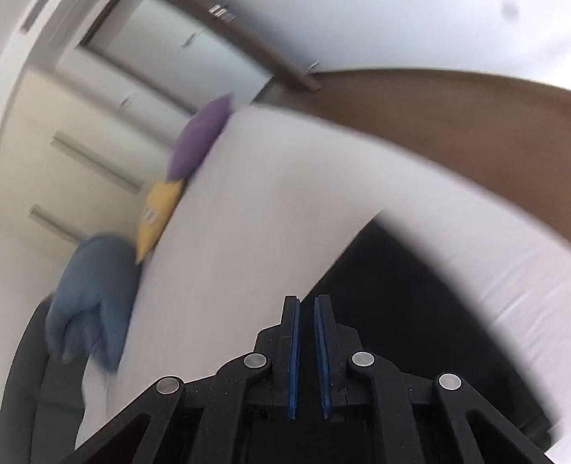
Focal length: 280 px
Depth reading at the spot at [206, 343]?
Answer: 417 mm
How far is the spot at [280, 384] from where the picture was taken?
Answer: 74 mm
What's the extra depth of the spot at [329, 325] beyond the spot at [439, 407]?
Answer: 45 mm
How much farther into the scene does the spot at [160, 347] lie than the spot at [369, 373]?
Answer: 526 mm
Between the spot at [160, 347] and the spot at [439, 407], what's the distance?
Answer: 689 mm
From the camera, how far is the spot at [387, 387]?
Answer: 64 mm
